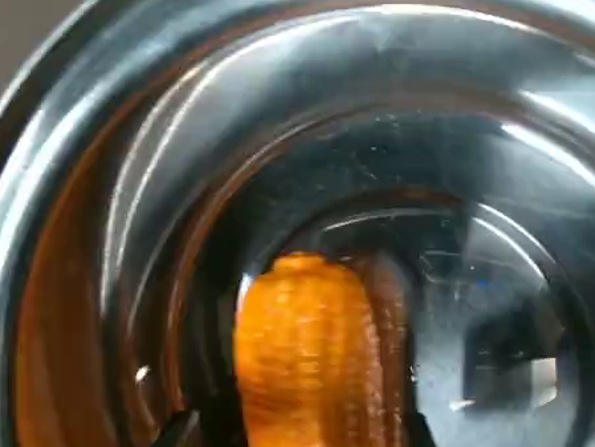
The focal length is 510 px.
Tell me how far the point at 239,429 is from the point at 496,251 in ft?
0.382

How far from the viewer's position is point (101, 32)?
0.482 feet

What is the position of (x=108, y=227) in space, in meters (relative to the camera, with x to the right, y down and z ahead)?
(-0.064, 0.002, 0.179)

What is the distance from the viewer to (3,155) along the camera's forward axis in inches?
6.20

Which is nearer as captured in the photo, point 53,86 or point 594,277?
point 53,86

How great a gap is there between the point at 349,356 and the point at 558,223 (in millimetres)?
97

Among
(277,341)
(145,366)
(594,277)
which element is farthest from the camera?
(145,366)

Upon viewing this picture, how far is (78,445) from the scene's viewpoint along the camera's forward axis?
179 millimetres

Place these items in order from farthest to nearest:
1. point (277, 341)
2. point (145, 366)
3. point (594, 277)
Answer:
1. point (145, 366)
2. point (594, 277)
3. point (277, 341)

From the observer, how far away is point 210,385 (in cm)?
19.6

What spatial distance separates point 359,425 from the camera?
14.1 cm

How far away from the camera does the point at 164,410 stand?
198mm

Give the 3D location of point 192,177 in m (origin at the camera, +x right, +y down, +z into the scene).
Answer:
(-0.038, -0.017, 0.190)

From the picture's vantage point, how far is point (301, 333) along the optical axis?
5.52 inches

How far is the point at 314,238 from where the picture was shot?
0.682 ft

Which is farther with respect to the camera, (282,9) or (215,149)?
(215,149)

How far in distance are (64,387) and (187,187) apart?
0.270ft

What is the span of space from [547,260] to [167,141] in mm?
144

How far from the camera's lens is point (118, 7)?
144mm

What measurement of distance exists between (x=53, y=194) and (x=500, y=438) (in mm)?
177

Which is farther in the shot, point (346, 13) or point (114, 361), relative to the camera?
point (114, 361)

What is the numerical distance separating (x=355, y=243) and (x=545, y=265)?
0.073 metres

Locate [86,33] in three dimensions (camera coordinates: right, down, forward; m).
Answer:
(-0.058, -0.052, 0.147)
